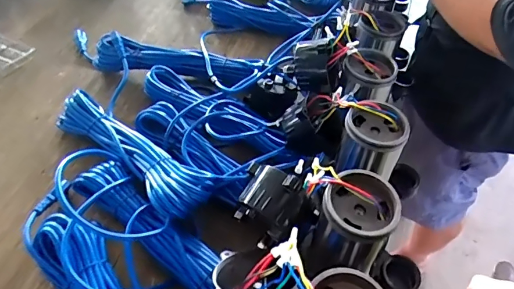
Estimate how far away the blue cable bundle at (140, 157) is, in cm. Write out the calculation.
Endpoints: (63, 107), (206, 201)
Physical span ~ 27.0 cm
Span in the image = sqrt((206 - 63)**2 + (201 - 107)**2) = 171 px
Focal length ~ 410 px
Depth = focal length * physical span / span in the image = 410 * 27.0 / 171 = 64.7 cm
